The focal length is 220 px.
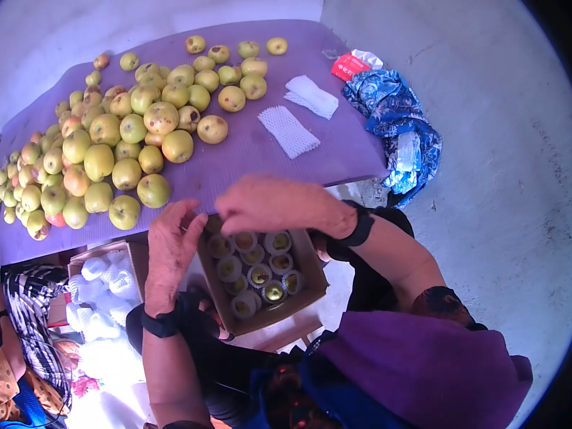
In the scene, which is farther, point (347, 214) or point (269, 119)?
point (269, 119)

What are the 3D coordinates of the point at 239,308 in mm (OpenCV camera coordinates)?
(-137, 286, 614)

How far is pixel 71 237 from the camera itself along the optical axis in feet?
1.008

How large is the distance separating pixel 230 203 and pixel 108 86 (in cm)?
69.2

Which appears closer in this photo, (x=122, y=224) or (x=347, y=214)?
(x=347, y=214)

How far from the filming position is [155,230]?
0.249 meters

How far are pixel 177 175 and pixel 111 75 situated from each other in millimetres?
599

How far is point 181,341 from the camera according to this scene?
25.6cm

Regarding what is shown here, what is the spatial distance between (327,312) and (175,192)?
66.2 cm

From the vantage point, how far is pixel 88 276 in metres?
0.403

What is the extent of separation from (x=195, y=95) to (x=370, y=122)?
40.7 cm

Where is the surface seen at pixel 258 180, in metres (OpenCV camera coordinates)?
(-0.032, -0.040, 0.251)

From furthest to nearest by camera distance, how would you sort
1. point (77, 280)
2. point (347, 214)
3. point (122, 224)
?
point (77, 280), point (122, 224), point (347, 214)

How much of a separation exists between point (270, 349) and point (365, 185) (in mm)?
729

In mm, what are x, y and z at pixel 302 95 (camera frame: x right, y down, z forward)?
(45, -278, 463)

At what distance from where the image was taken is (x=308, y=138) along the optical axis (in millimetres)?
434

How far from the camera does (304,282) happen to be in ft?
2.313

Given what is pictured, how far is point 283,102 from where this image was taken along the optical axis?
1.560 feet

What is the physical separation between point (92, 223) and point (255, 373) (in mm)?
445

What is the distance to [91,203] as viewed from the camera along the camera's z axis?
289 mm

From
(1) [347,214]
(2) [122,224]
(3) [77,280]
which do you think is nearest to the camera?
(1) [347,214]

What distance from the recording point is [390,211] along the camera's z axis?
15.20 inches
